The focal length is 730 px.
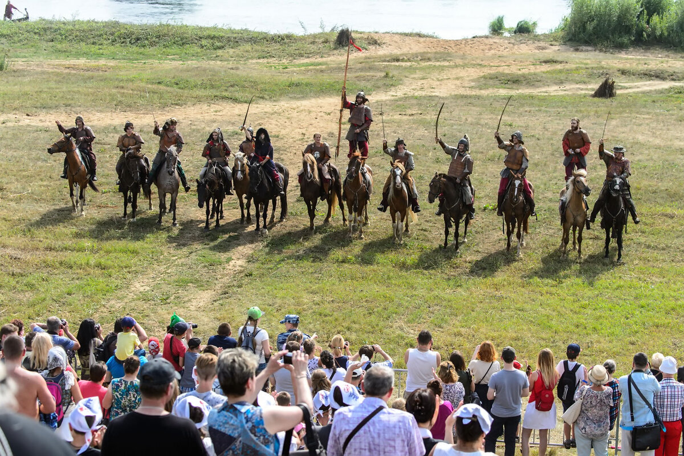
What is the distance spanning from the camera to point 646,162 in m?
25.1

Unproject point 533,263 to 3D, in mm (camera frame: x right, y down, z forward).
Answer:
(4542, 846, 17375)

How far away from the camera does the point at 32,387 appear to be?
6344 mm

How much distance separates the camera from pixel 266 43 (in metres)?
48.8

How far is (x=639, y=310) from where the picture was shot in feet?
48.0

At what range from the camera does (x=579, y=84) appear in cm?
3897

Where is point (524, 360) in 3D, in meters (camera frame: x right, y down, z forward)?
(3.16, 2.30, 12.67)

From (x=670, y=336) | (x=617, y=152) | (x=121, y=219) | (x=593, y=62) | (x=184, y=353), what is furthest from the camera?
(x=593, y=62)

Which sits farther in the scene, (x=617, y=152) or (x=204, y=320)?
(x=617, y=152)

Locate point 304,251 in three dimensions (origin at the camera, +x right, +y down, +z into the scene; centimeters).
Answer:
(-95, 59, 1828)

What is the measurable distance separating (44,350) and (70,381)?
458 mm

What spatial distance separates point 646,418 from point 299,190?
16590 mm

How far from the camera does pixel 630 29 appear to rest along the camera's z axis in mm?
53031

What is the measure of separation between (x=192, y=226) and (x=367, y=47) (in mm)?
31185

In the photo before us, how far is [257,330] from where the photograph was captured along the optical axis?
10.1 m

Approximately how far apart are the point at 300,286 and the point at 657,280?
312 inches

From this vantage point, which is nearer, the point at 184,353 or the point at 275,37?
the point at 184,353

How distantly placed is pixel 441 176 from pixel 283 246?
435cm

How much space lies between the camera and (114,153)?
2600 cm

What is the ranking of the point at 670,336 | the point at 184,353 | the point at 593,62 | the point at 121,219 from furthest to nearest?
the point at 593,62
the point at 121,219
the point at 670,336
the point at 184,353

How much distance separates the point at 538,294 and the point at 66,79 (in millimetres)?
27394

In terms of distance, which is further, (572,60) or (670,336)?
(572,60)

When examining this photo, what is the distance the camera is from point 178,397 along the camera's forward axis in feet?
19.8
